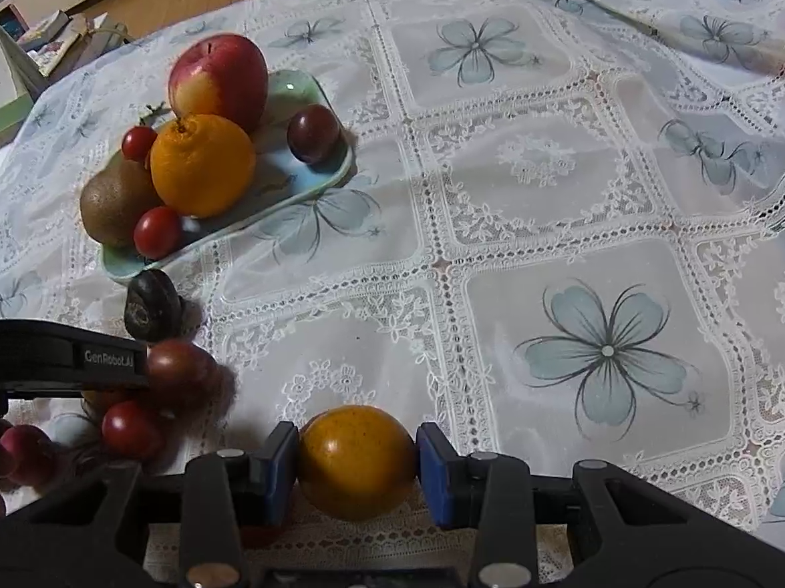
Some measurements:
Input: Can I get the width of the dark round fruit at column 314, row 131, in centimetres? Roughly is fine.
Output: I'd put it at 4 centimetres.
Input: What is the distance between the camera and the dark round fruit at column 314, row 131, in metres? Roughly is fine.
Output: It's roughly 0.31 metres from the lens.
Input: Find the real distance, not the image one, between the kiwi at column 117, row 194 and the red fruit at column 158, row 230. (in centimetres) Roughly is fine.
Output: About 4 centimetres, straight-line.
